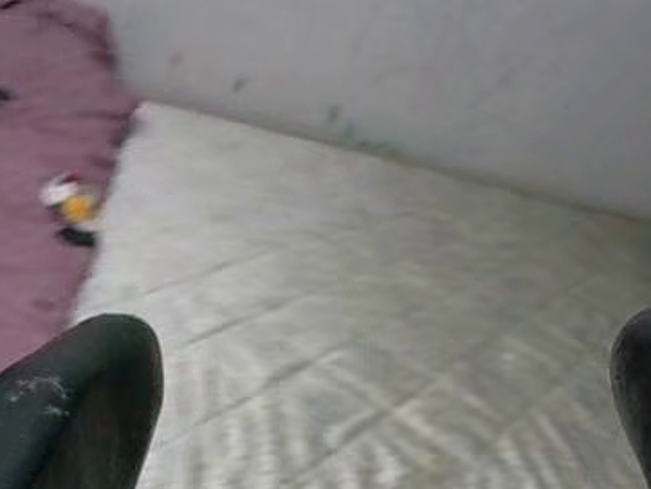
Q: what is distance of point (464, 462) to the camera
In cm, please. Roughly is fine.
A: 69 cm.
Q: how far away is point (128, 276) from the camera in this shot
In cm, please. Roughly is fine.
A: 81 cm.
Q: hey which is further back, point (345, 177) or point (42, 119)
A: Point (345, 177).
Q: I'd like the distance from the camera to point (404, 480). In cm, please. Roughly is fine.
A: 64 cm.
